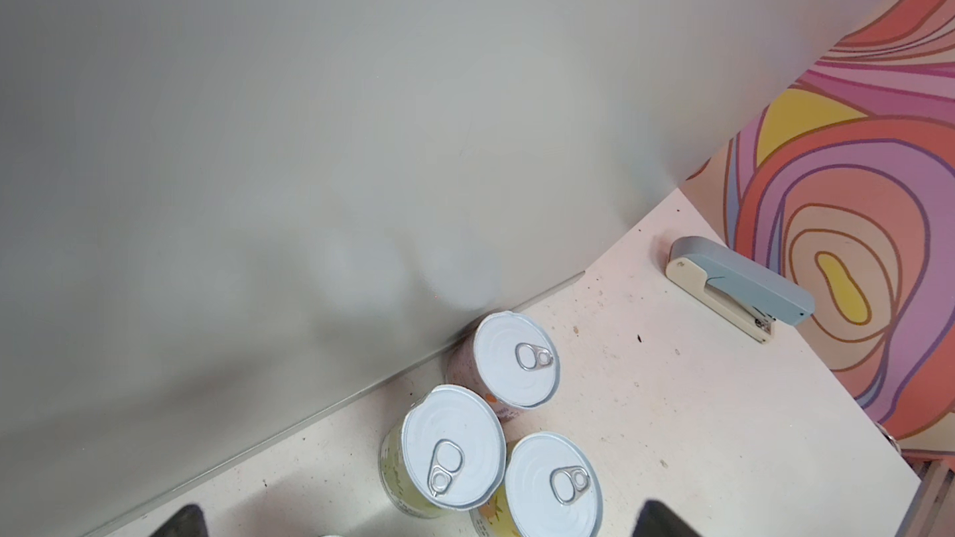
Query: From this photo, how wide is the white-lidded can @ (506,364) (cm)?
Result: 7.6 cm.
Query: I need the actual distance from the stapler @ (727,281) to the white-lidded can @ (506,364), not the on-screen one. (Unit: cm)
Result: 33.2 cm.
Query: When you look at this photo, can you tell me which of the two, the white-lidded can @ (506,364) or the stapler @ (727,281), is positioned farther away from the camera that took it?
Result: The stapler.
